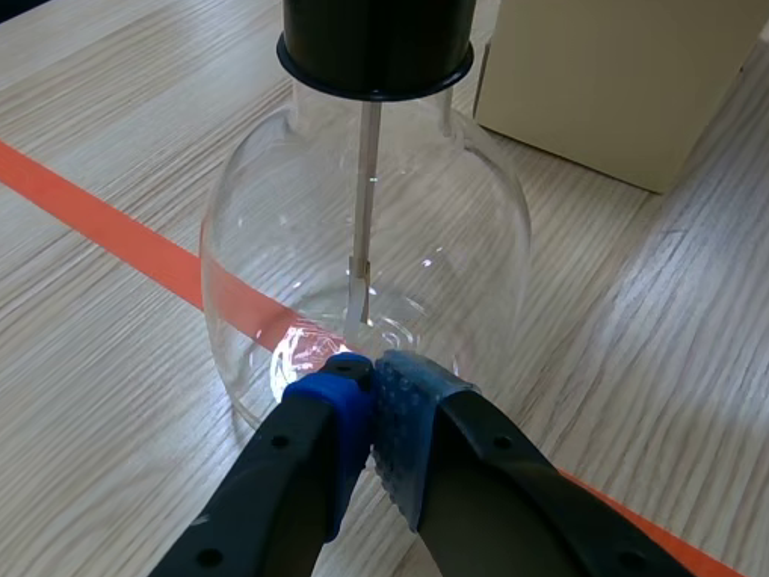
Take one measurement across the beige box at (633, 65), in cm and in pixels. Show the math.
True span ~ 9.5 cm
Edges: (495, 32), (730, 88)
Span in the image = sqrt((730 - 495)**2 + (88 - 32)**2) = 242 px
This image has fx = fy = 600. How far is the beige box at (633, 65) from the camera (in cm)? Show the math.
Depth = focal length * true span / span in the image = 600 * 9.5 / 242 = 23.6 cm
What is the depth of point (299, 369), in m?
0.157
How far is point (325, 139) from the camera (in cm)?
12.3
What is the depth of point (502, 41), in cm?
25.9
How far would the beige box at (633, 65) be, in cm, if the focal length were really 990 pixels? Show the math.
Depth = focal length * true span / span in the image = 990 * 9.5 / 242 = 38.9 cm
